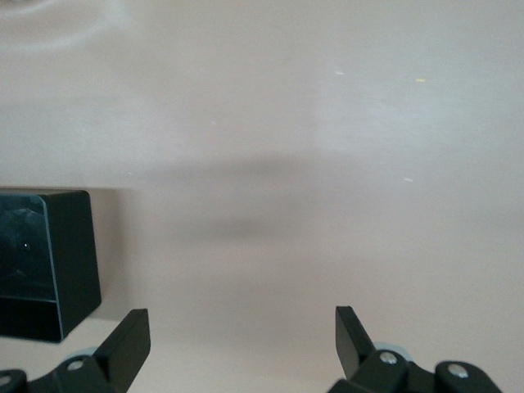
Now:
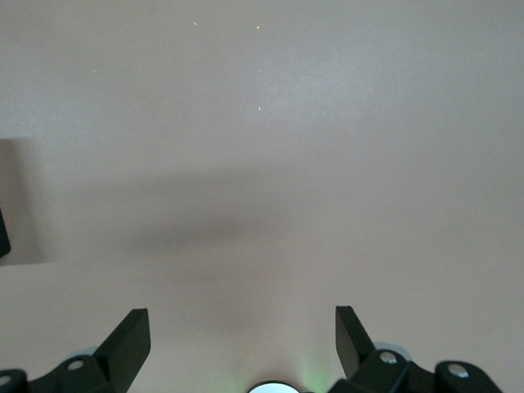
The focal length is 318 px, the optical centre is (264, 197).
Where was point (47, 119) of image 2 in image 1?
[153, 173]
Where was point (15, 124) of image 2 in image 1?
[120, 174]
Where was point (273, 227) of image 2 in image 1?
[404, 326]
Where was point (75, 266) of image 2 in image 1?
[162, 333]
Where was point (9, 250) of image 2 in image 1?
[100, 303]
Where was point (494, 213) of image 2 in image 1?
out of view
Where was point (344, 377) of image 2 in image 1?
on the gripper
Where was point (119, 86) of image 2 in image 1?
[236, 142]
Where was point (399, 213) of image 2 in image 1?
out of view
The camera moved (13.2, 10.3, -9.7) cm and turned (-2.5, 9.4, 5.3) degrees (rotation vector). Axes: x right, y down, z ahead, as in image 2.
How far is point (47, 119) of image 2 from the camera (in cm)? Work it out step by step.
Match in image 1: (153, 173)
Lens distortion: small
Corrected for the turn = (153, 173) rotated by (2.5, -9.4, -5.3) degrees = (87, 170)
Disparity in y = 170 − 119 = 51 px
Pixels from centre = 170 − 197 = -27 px
Depth = (focal length × move down − pixels from centre × move ahead) ÷ disparity = (318 × 10.3 − (-27) × (-9.7)) ÷ 51 = (3275.4 − 261.9) ÷ 51 = 3013.5 ÷ 51 = 59.1 cm
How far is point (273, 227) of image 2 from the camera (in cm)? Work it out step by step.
Match in image 1: (404, 326)
Lens distortion: small
Corrected for the turn = (404, 326) rotated by (2.5, -9.4, -5.3) degrees = (354, 293)
Disparity in x = 354 − 273 = 81 px
Pixels from centre = 354 − 264 = 90 px
Depth = (focal length × move right − pixels from centre × move ahead) ÷ disparity = (318 × 13.2 − 90 × (-9.7)) ÷ 81 = (4197.6 − (-873)) ÷ 81 = 5070.6 ÷ 81 = 62.6 cm
